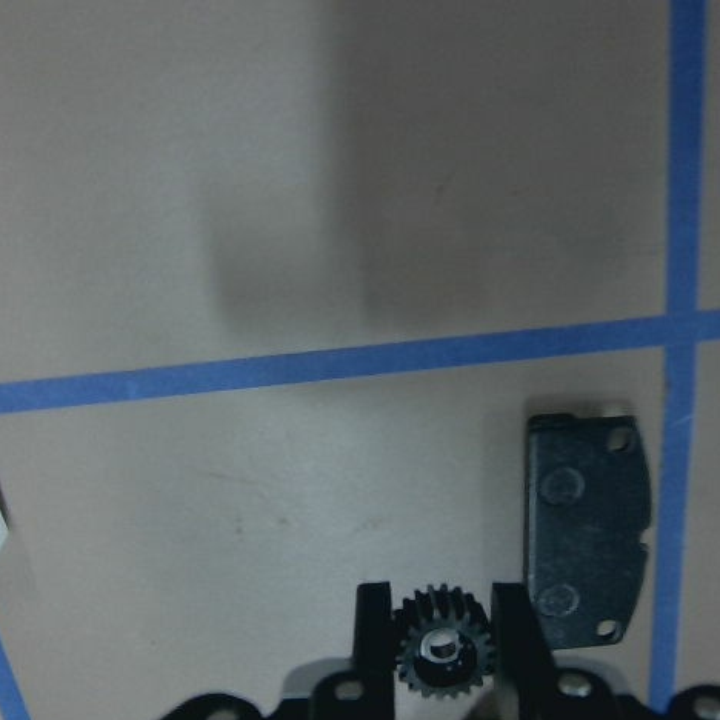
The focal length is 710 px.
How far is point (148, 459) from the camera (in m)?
0.230
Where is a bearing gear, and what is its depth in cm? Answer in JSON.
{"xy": [428, 668], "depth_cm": 12.3}
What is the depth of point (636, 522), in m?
0.237
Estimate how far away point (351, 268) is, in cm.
21.1
